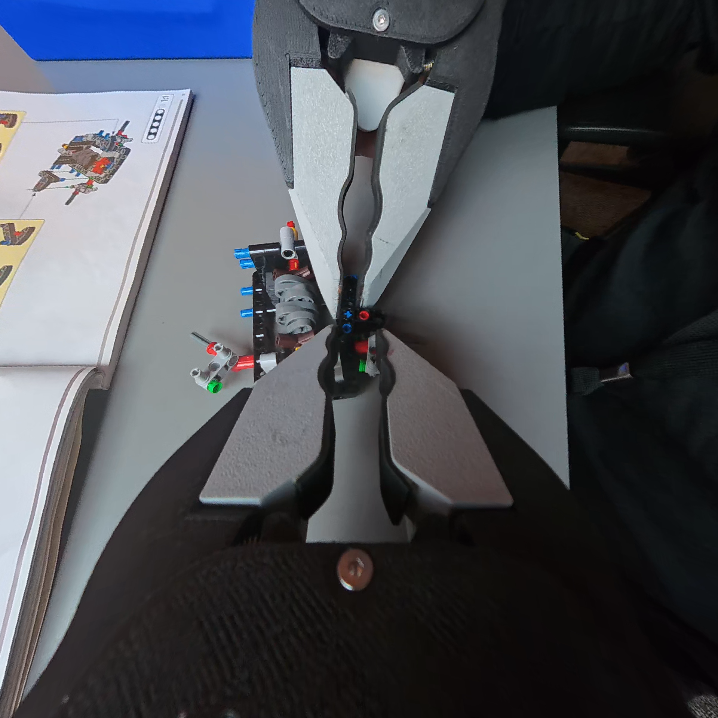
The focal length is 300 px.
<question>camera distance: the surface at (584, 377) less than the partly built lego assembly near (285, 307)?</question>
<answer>no</answer>
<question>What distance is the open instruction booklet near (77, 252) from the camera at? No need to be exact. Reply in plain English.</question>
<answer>Its depth is about 204 millimeters.</answer>
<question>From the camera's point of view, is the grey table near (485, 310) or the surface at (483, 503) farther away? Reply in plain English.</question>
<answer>The grey table near (485, 310) is farther.</answer>
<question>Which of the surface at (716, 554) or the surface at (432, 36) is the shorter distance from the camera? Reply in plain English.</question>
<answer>The surface at (432, 36) is nearer the lens.</answer>
